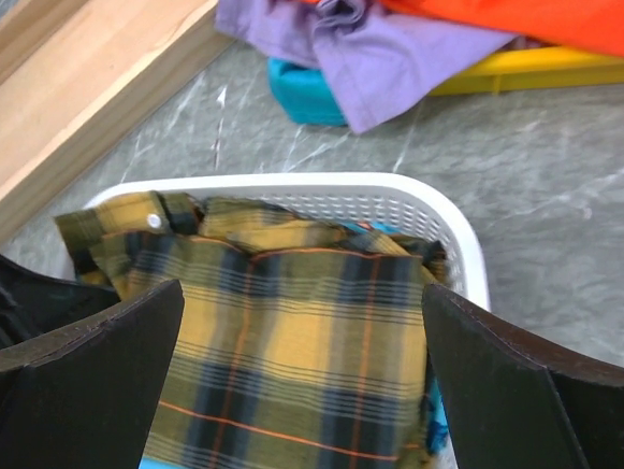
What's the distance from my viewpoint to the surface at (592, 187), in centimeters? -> 32.7 centimeters.
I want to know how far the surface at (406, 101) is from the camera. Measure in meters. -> Around 0.326 meters.
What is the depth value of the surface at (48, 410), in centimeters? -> I'd say 7.7 centimeters.
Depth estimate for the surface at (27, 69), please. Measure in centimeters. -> About 57.8 centimeters from the camera.
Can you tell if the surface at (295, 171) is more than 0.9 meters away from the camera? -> no
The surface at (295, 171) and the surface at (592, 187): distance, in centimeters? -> Just about 25.2 centimeters.
